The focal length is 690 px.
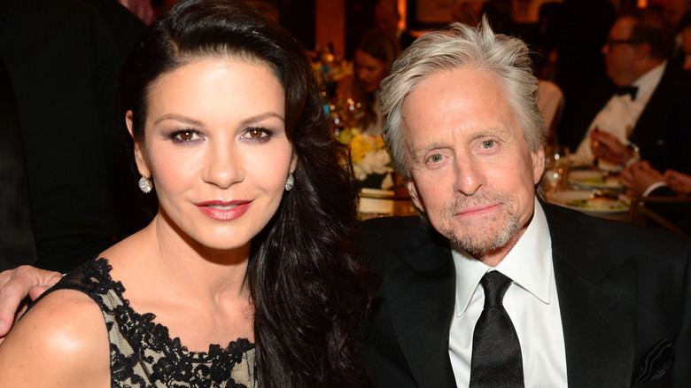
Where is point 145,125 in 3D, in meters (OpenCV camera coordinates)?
(-0.49, -0.17, 1.70)

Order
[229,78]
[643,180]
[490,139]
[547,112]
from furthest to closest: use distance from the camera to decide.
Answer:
[547,112], [643,180], [490,139], [229,78]

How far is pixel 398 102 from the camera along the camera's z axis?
2.08 meters

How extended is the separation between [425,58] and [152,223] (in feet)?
3.01

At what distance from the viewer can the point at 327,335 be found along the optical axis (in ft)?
6.89

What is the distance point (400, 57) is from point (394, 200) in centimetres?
120

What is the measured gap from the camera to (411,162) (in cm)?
205

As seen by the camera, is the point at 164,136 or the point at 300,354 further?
the point at 300,354

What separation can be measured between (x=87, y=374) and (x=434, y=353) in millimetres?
947

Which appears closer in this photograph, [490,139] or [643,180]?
[490,139]

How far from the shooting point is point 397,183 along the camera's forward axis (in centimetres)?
329

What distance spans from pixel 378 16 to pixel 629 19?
3.53 meters

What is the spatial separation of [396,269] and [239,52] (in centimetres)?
88

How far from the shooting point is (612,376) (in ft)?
6.08

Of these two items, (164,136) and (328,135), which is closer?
(164,136)

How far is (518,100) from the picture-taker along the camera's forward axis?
2.07 m

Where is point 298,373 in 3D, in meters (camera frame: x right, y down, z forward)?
(-0.14, 0.52, 2.00)

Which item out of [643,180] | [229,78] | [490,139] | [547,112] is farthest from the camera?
[547,112]

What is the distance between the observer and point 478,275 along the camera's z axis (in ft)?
6.79

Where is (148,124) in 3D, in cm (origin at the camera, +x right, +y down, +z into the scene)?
(-48, -17, 168)

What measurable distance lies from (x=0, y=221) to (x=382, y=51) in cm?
376

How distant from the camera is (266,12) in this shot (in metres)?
1.89

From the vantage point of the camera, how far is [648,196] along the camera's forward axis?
3.53 metres
